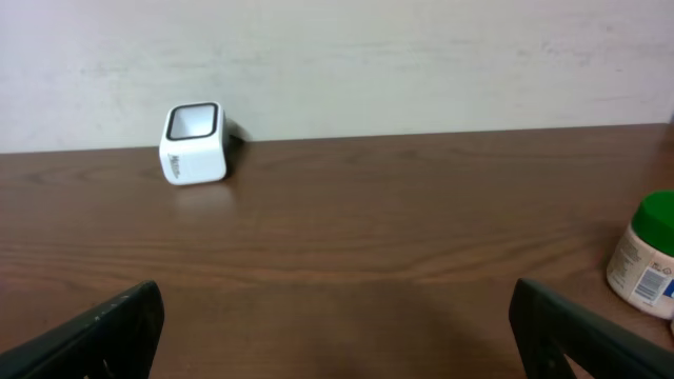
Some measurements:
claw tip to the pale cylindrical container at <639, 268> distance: 29.3cm
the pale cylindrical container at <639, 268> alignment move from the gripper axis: 23.7cm right and 9.5cm down
